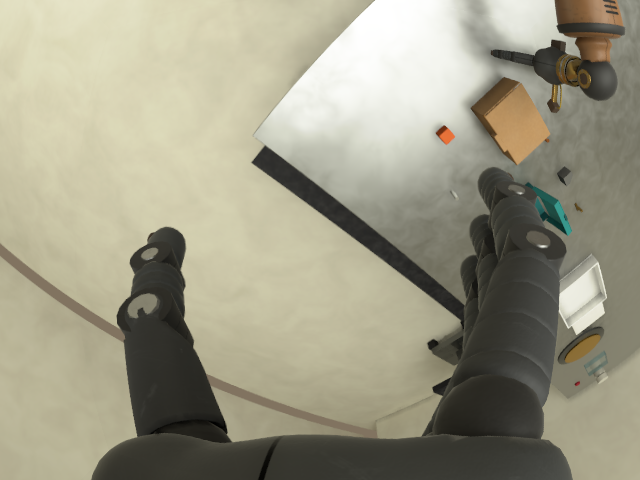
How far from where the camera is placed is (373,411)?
326.1 centimetres

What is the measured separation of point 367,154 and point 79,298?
2.762 metres

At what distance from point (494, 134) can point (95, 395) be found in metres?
3.135

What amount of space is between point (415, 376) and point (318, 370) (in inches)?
38.23

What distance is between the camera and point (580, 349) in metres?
1.263

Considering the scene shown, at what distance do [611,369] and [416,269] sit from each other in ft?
6.792

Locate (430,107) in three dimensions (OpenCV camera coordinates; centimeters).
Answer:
(24.6, -29.5, 62.2)

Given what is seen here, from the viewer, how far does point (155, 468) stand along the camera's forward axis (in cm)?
3.2

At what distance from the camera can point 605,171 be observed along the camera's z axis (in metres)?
0.680

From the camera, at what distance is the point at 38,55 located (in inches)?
39.97

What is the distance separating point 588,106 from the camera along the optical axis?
1.876 ft

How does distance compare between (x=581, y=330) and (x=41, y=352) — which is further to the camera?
(x=41, y=352)

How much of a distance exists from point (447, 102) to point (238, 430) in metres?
3.316

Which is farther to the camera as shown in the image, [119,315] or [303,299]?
[303,299]

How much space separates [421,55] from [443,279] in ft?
2.166

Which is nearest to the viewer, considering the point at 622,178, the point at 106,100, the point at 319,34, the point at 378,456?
the point at 378,456

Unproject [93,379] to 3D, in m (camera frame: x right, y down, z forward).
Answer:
(-1.998, 1.231, 2.051)

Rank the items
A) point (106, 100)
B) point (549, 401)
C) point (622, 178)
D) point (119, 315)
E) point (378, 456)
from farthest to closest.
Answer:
1. point (549, 401)
2. point (106, 100)
3. point (622, 178)
4. point (119, 315)
5. point (378, 456)

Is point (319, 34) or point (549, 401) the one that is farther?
point (549, 401)

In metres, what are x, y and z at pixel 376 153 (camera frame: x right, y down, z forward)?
(0.130, -0.199, 0.692)

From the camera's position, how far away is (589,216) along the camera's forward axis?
2.562 feet

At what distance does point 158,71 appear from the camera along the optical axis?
3.912ft

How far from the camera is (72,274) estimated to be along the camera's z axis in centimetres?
198.1
